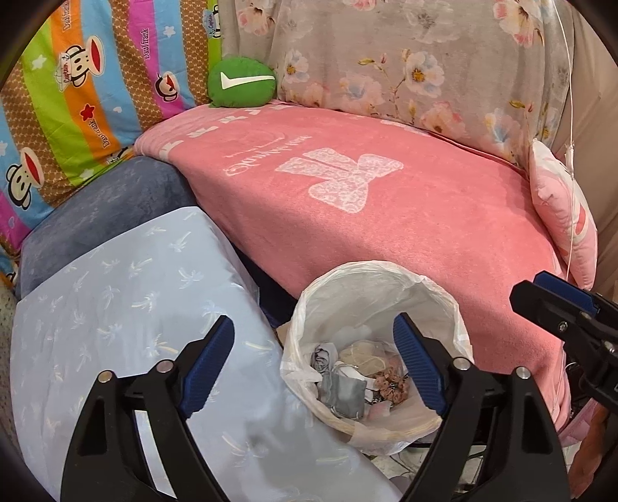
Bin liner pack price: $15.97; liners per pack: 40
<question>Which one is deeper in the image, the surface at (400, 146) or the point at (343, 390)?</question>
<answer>The surface at (400, 146)</answer>
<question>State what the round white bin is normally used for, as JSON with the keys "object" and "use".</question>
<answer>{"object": "white bin", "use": "holding rubbish"}</answer>
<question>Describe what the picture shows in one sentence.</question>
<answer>Black gripper fingers with dark blue pads are held above a lined bin with some rubbish in it, between a pale blue covered surface and a pink blanket, with patterned fabrics behind.</answer>
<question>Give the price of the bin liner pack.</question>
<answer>$15.97</answer>
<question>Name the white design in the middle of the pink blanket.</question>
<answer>a large bow</answer>
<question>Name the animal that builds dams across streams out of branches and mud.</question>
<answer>the beaver</answer>
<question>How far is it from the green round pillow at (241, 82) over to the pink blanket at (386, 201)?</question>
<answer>99.7 cm</answer>
